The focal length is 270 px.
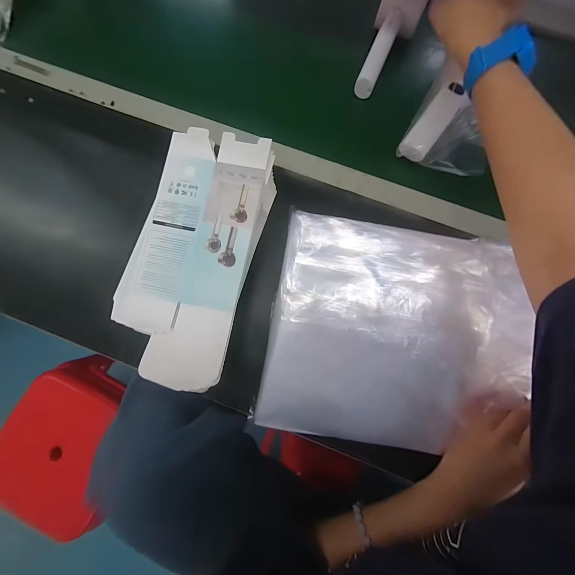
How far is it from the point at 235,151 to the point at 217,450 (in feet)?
1.074

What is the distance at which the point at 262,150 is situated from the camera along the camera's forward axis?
295mm

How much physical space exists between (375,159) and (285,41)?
0.751 feet

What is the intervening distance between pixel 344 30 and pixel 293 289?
16.23 inches

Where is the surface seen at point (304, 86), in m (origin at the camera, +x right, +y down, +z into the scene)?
(0.027, -0.330, 0.440)

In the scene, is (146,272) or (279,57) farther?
(279,57)

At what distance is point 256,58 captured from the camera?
41.9 centimetres

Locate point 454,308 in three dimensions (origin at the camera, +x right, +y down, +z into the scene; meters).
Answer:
(0.184, 0.023, 0.297)

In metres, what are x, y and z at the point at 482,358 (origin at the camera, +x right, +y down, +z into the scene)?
(0.211, 0.077, 0.291)

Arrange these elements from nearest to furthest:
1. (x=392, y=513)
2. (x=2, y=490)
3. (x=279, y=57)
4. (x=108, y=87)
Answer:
(x=392, y=513) → (x=108, y=87) → (x=279, y=57) → (x=2, y=490)

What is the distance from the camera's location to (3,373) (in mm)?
1048

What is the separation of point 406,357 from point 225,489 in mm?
237

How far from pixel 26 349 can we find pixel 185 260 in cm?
123.9

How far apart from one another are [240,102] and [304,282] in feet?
1.093

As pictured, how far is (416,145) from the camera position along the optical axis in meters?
0.320

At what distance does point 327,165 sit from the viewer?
0.345 meters

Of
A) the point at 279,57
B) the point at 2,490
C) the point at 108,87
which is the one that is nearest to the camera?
the point at 108,87

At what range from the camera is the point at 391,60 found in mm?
399

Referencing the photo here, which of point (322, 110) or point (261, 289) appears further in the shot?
point (322, 110)

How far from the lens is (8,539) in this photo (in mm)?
879

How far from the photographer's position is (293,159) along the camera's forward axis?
342 mm

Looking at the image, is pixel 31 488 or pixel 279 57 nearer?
pixel 279 57

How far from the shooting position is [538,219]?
8.25 inches
